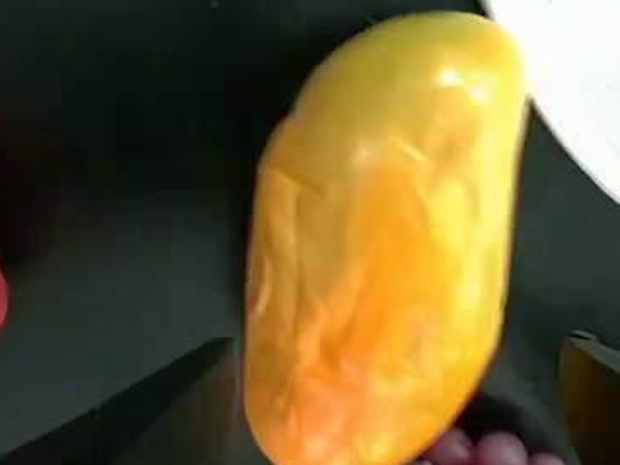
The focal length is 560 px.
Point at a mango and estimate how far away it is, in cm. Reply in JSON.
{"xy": [387, 244], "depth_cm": 11.7}
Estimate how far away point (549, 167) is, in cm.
17.3
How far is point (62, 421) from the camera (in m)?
0.174
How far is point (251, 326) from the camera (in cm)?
13.3
